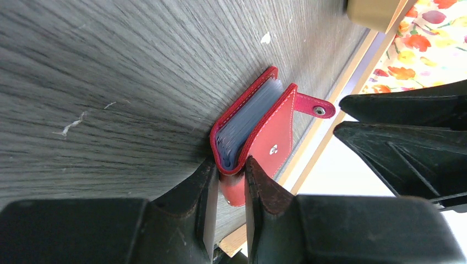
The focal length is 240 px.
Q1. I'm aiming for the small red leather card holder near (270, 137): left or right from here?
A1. right

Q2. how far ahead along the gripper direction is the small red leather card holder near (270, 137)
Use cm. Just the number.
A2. 1.2

